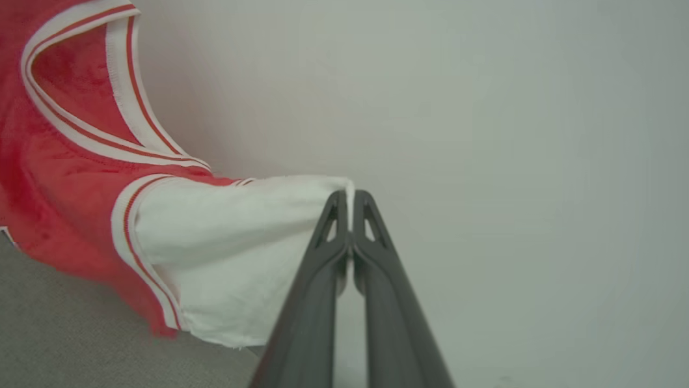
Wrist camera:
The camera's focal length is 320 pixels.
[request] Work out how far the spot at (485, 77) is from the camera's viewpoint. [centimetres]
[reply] 24.9 centimetres.
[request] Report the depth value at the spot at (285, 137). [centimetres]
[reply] 33.7 centimetres.
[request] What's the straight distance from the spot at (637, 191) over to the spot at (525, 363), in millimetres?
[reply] 245 millimetres.
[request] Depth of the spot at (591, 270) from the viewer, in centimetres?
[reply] 29.9 centimetres.
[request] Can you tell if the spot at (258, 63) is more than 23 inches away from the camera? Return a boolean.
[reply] False
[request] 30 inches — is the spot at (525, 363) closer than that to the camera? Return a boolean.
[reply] True
